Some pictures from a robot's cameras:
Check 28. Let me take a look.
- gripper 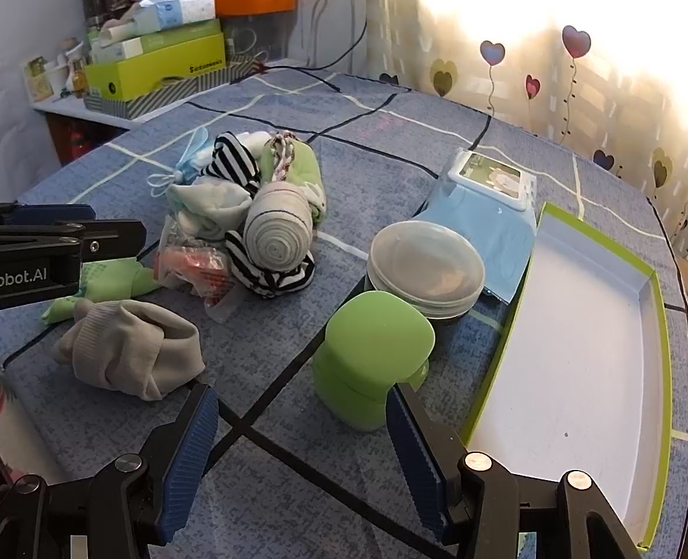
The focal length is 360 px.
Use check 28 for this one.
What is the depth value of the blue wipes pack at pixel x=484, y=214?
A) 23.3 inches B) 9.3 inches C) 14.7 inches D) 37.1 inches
B
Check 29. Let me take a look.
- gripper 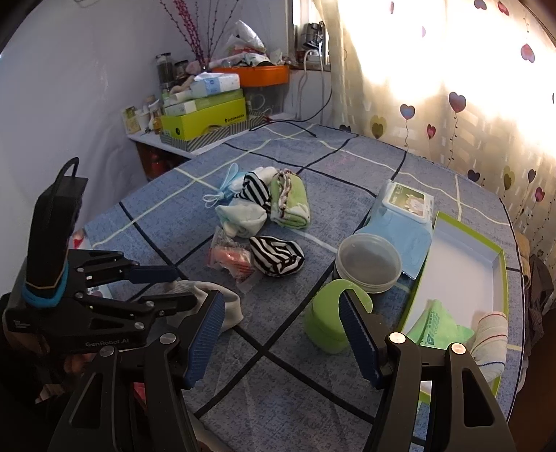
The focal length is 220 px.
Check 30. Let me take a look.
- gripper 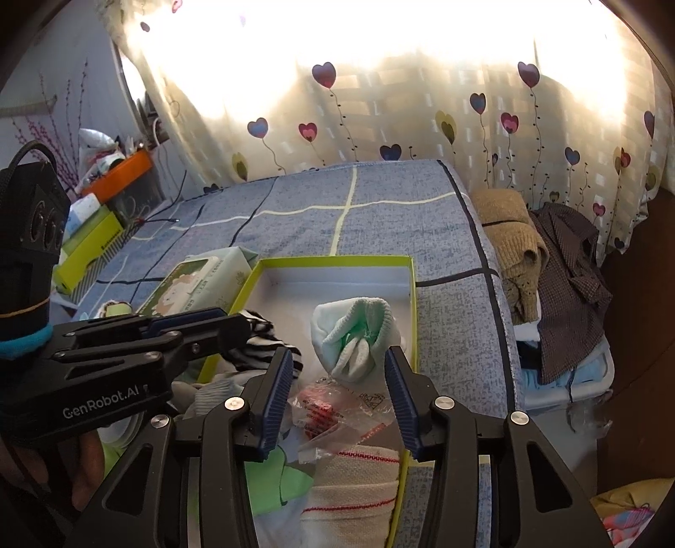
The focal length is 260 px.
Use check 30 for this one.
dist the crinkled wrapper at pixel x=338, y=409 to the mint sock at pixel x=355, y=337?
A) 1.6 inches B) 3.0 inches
A
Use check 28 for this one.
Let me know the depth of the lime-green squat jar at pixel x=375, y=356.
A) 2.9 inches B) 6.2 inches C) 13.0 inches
B
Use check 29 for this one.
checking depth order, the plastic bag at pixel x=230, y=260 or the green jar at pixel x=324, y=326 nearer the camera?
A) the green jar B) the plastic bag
A
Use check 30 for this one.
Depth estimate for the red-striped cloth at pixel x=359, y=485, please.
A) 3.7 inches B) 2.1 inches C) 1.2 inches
A
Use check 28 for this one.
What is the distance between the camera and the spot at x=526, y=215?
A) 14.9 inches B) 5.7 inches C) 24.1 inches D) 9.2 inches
D
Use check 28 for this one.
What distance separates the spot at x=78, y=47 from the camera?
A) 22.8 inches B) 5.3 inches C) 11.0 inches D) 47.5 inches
A
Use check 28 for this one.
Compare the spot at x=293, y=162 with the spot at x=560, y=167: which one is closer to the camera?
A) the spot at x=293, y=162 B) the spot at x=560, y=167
A
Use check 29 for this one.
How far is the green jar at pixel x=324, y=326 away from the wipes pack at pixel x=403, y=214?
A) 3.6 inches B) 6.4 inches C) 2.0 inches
B
